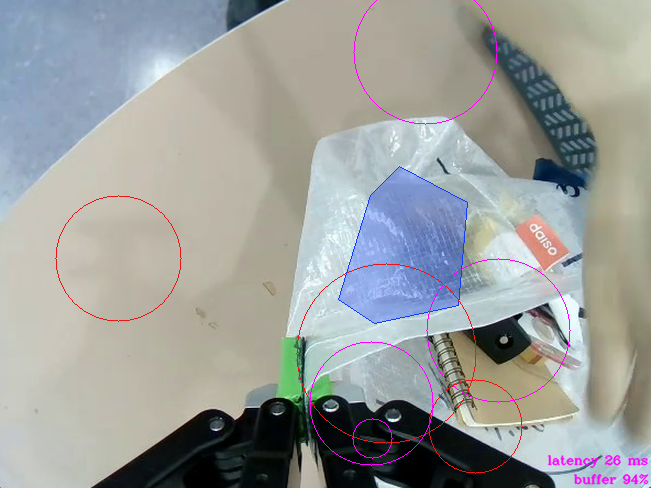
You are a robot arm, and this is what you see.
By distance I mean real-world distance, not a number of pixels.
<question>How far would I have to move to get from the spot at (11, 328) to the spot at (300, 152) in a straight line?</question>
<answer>29.7 cm.</answer>
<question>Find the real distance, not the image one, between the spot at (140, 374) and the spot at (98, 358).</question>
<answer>3.9 cm.</answer>
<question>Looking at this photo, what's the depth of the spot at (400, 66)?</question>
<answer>33.2 cm.</answer>
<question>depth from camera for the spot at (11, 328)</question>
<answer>26.5 cm.</answer>
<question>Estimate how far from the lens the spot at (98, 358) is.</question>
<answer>28.5 cm.</answer>
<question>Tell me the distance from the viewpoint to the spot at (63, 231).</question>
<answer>27.6 cm.</answer>
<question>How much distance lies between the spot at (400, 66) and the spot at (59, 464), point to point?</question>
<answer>49.0 cm.</answer>
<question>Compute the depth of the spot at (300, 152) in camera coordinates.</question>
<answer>31.7 cm.</answer>
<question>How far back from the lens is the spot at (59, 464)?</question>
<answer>27.5 cm.</answer>
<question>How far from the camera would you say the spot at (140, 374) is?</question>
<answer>29.4 cm.</answer>
